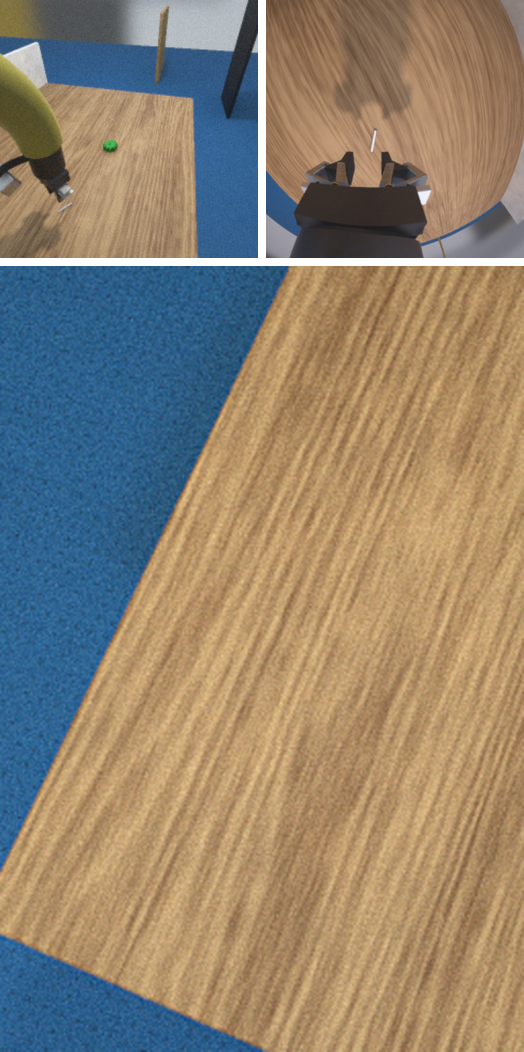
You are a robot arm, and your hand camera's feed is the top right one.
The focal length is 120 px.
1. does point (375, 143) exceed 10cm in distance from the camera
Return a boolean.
True
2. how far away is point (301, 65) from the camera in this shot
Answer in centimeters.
12.7cm
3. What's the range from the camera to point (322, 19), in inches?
4.2in
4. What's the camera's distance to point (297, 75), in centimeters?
13.1cm
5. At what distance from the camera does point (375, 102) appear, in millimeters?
168mm
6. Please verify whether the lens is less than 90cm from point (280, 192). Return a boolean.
False
